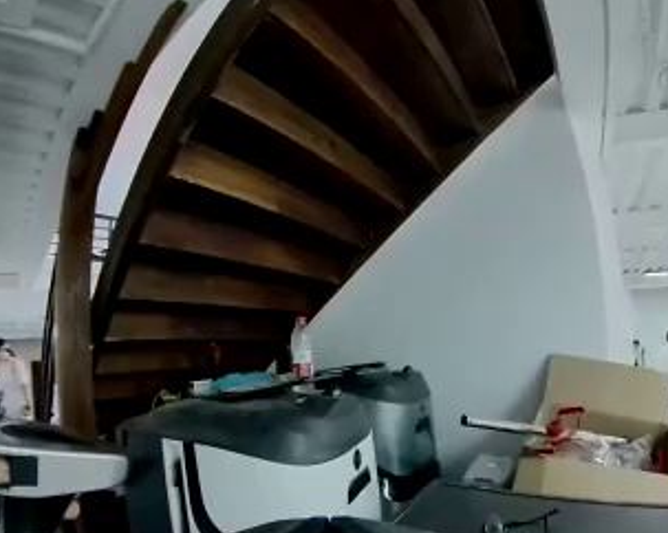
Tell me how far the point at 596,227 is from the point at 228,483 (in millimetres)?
1787

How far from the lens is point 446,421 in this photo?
153.7 centimetres

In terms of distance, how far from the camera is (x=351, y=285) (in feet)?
6.452

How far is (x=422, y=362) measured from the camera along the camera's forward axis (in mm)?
1675

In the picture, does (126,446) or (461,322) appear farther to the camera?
(461,322)

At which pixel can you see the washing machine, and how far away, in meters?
(254,474), 0.557 meters

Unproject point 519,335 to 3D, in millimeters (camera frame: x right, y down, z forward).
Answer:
(898, 303, 1454)

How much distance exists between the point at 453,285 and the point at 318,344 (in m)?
0.888

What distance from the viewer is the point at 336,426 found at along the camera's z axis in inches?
27.16

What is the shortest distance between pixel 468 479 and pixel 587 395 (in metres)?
0.648

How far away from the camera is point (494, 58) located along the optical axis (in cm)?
132.5

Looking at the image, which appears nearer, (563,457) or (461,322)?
(563,457)

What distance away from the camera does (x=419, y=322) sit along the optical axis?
172.5 cm

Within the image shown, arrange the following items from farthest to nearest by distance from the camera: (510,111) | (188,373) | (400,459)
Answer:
(188,373) > (510,111) > (400,459)

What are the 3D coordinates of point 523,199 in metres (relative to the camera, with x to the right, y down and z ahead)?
(0.930, -0.367, 1.553)

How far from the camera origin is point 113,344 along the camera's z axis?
1.445 metres

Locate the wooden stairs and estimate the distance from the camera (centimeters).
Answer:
[298,157], 129.5 centimeters

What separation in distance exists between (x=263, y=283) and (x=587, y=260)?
1630 mm

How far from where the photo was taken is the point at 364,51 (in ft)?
3.790
